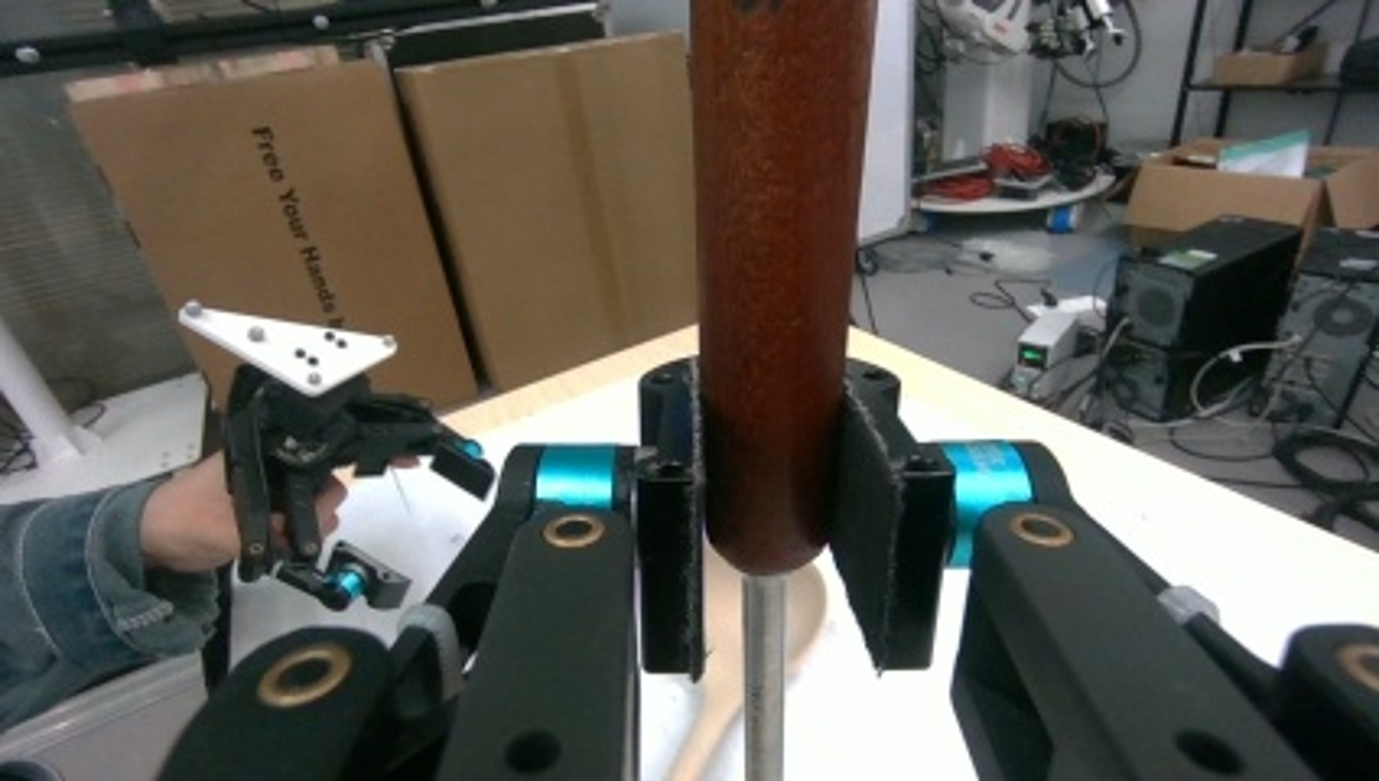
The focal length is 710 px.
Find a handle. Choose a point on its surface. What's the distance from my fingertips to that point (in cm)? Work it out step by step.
Where the fingertips would meet: pixel (746, 430), depth ≈ 11.2 cm
Handle: pixel (782, 245), depth ≈ 7.9 cm
Ahead = object depth − fingertip depth = 7.9 − 11.2 = -3.3 cm
Right of the fingertips ≈ 0.1 cm
Down from the fingertips ≈ -2.3 cm
Straight-line distance = √(ahead² + right² + down²) = √((-3.3)² + 0.1² + (-2.3)²) = 4.0 cm
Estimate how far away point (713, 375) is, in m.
0.09
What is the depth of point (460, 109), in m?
1.73
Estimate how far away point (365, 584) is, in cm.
33.5
